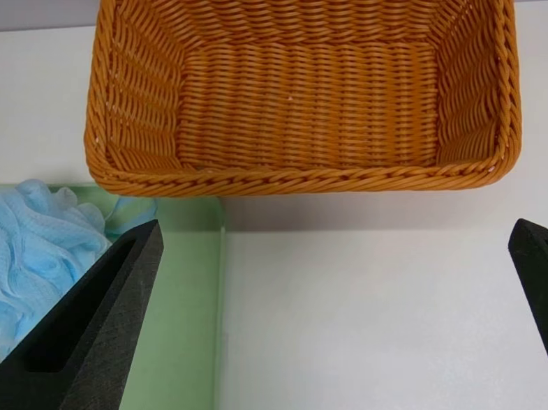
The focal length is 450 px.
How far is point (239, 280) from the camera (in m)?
0.38
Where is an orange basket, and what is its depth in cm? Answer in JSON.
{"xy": [262, 96], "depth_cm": 40.0}
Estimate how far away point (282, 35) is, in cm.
40.0
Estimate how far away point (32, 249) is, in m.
0.30
